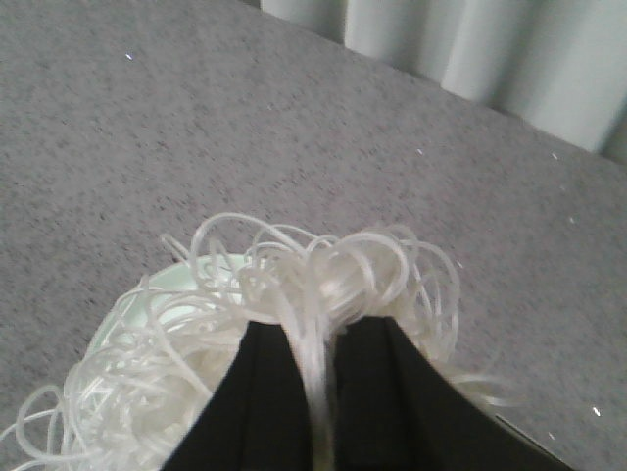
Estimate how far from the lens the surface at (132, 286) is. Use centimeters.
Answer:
38.8 cm
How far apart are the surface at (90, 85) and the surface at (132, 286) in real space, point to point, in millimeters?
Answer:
267 mm
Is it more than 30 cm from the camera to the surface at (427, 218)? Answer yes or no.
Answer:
yes
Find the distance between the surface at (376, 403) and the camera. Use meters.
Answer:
0.091 m
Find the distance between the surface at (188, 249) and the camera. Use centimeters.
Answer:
41.0 cm
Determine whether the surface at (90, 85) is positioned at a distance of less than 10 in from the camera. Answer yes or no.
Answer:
no
